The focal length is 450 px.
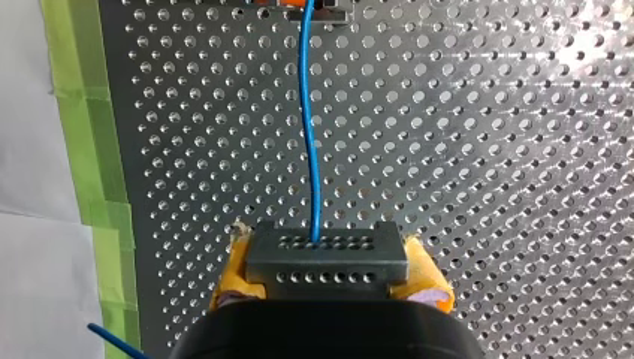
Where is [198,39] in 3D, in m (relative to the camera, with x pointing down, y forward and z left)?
(-0.120, 0.356, 0.095)

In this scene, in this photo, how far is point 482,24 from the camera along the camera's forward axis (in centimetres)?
32.5

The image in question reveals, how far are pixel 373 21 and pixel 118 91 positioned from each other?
0.711ft

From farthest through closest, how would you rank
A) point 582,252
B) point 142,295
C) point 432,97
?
point 142,295
point 582,252
point 432,97

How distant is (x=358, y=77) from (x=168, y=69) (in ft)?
0.506

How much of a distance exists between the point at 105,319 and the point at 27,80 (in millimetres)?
239

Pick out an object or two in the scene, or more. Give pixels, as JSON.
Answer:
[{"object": "connector", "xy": [326, 259]}]

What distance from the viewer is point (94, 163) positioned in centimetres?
40.4

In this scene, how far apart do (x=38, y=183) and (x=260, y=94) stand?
23.2 centimetres

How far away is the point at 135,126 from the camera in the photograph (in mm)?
387

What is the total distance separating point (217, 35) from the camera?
13.88 inches

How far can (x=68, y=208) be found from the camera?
42.4 centimetres

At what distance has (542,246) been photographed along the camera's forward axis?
37.3 centimetres

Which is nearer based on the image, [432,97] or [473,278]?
[432,97]

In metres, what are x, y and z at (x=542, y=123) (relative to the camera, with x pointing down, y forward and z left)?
(-0.052, 0.341, -0.168)

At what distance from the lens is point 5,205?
1.425 feet

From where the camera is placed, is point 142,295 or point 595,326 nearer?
point 595,326

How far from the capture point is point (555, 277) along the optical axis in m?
0.380
